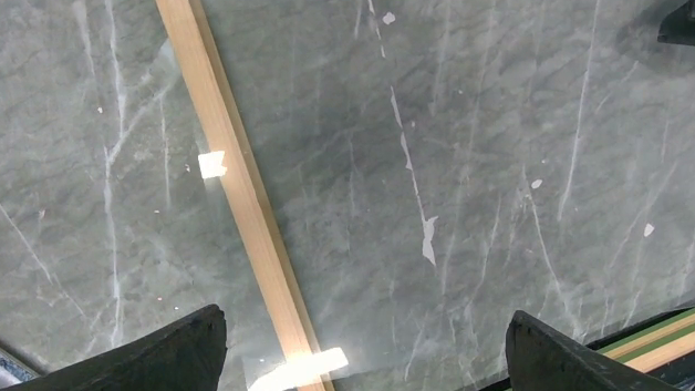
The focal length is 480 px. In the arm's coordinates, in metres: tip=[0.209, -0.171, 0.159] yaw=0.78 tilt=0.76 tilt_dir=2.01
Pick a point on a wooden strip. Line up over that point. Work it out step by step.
Wooden strip: at (280, 294)
Spot straight below the gripper: (300, 247)
Offset right in the picture ≈ -0.014 m
Offset up in the picture ≈ -0.023 m
Picture right, in the arm's axes = (cos(yaw), sin(yaw)) = (cos(0.78), sin(0.78)) = (0.711, 0.703)
Picture up, in the arm's axes = (-sin(yaw), cos(yaw)) = (-0.703, 0.711)
Move = offset right × picture right + offset up × picture up = -0.014 × (0.711, 0.703) + (-0.023) × (-0.703, 0.711) = (0.006, -0.026) m
Target = tip + move = (0.209, -0.171) + (0.006, -0.026) = (0.215, -0.197) m
Distance to move = √(0.006² + (-0.026)²) = 0.027 m
Lined up to begin with (within 0.02 m)? 0.027 ≥ 0.02, so no
